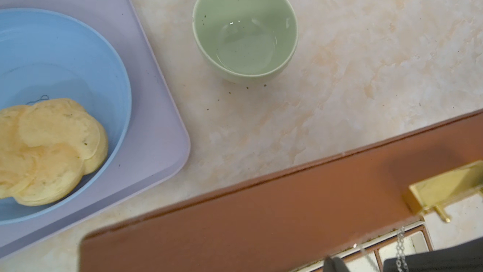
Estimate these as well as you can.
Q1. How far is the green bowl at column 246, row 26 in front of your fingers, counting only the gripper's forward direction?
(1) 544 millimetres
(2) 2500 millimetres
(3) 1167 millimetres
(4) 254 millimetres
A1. 4

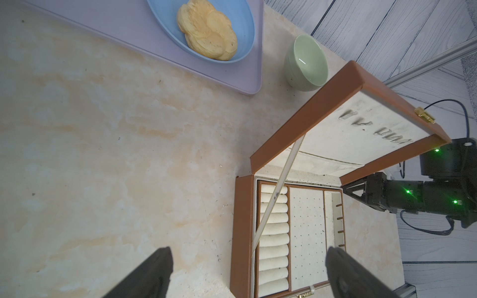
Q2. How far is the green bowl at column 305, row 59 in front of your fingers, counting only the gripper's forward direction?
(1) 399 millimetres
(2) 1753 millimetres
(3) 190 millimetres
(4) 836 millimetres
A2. 1

